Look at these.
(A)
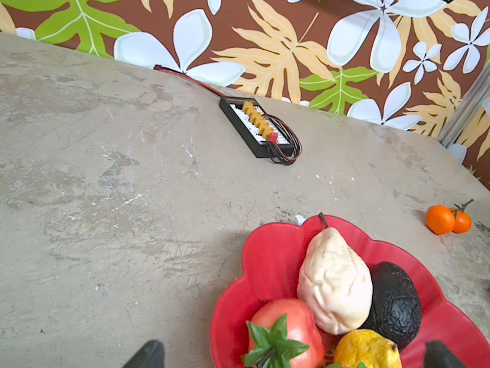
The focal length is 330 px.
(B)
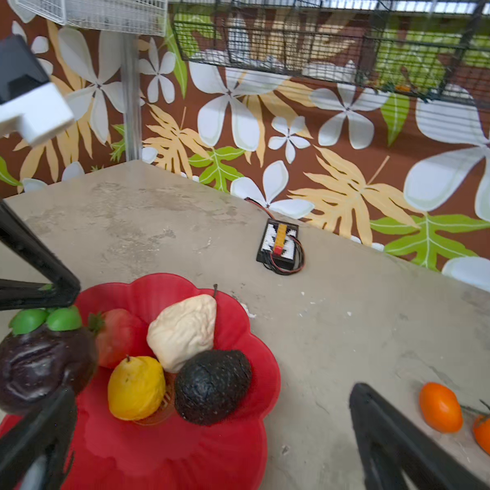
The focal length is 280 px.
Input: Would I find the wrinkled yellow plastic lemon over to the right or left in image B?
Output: left
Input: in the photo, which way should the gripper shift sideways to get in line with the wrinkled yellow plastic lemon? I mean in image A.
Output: right
